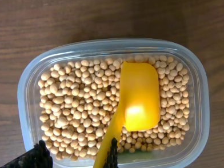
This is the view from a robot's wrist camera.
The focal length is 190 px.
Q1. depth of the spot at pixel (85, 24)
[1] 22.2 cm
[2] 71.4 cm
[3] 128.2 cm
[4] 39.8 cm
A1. 1

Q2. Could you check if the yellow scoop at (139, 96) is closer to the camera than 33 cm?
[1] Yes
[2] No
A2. 1

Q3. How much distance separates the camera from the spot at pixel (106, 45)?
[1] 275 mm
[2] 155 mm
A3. 2

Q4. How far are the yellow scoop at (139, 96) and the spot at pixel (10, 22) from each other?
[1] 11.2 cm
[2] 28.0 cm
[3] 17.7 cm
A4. 3

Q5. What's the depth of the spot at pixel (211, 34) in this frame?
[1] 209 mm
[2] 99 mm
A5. 1

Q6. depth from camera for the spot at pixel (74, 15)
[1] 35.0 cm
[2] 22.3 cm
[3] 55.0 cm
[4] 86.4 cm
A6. 2

